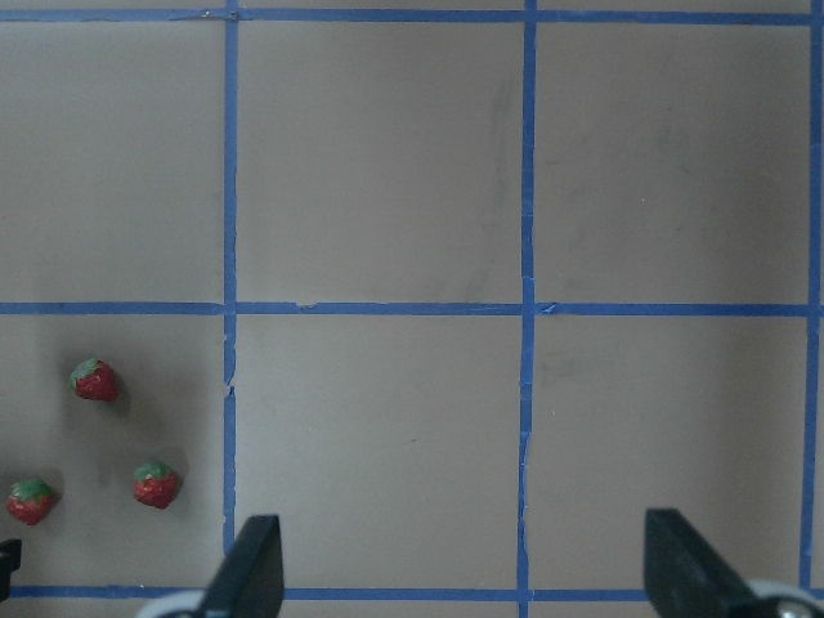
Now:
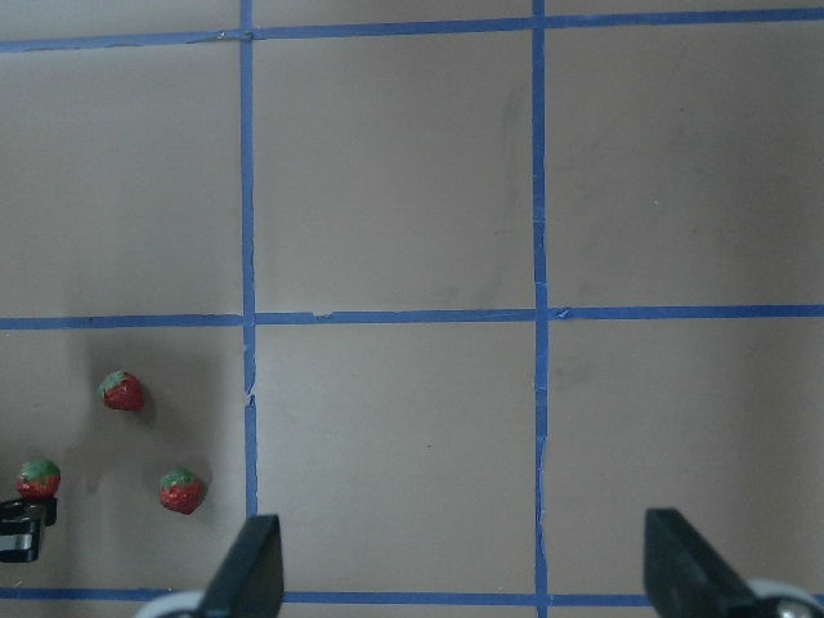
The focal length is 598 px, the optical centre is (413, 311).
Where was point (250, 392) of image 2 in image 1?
[230, 383]
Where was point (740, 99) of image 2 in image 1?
[727, 100]
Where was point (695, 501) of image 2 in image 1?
[675, 496]
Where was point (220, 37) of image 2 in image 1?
[205, 16]
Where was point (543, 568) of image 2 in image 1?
[525, 563]
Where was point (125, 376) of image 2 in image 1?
[98, 365]
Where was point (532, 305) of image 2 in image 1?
[519, 300]
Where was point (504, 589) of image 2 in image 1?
[485, 583]
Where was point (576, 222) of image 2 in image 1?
[564, 217]
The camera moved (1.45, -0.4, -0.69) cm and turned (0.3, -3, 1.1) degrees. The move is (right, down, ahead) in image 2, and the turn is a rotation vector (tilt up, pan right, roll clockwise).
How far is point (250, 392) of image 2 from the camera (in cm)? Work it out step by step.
Match in image 1: (230, 383)
Lens distortion: small
Corrected for the turn = (230, 383) rotated by (-0.3, 3, -1.1) degrees = (265, 388)
Parallax in x = 265 − 250 = 15 px
Pixels from centre = 265 − 413 = -148 px
Depth = (focal length × move right − pixels from centre × move ahead) / parallax = (598 × 1.45 − (-148) × (-0.69)) / 15 = (867.1 − 102.12) / 15 = 764.98 / 15 = 51.0 cm
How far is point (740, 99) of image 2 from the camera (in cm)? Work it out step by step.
Match in image 1: (727, 100)
Lens distortion: small
Corrected for the turn = (727, 100) rotated by (-0.3, 3, -1.1) degrees = (763, 91)
Parallax in x = 763 − 740 = 23 px
Pixels from centre = 763 − 413 = 350 px
Depth = (focal length × move right − pixels from centre × move ahead) / parallax = (598 × 1.45 − 350 × (-0.69)) / 23 = (867.1 − (-241.5)) / 23 = 1108.6 / 23 = 48.2 cm
